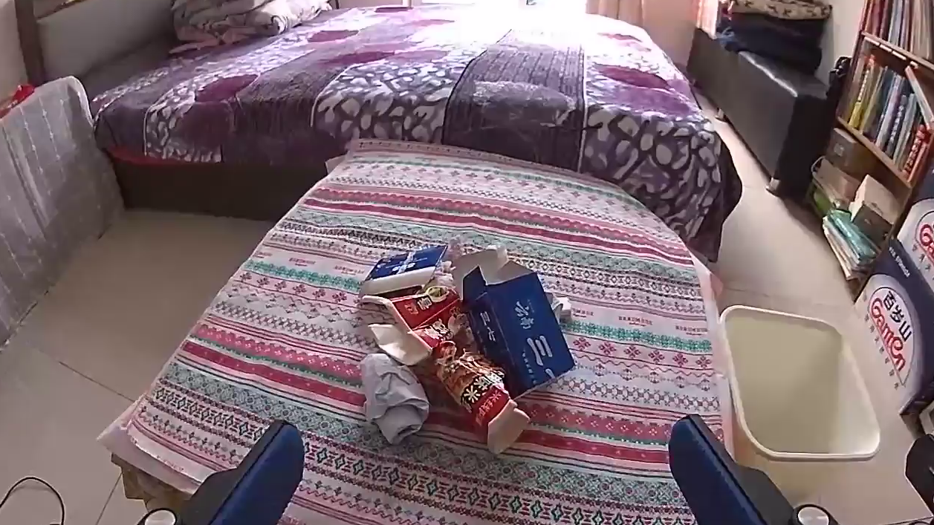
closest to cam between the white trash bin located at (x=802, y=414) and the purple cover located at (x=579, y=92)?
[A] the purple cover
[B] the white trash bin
B
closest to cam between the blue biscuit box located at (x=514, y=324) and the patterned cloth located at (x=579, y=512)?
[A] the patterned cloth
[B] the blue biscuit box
A
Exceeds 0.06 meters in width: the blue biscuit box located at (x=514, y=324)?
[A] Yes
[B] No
A
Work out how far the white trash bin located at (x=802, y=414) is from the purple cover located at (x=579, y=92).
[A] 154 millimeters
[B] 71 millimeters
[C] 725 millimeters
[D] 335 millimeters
C
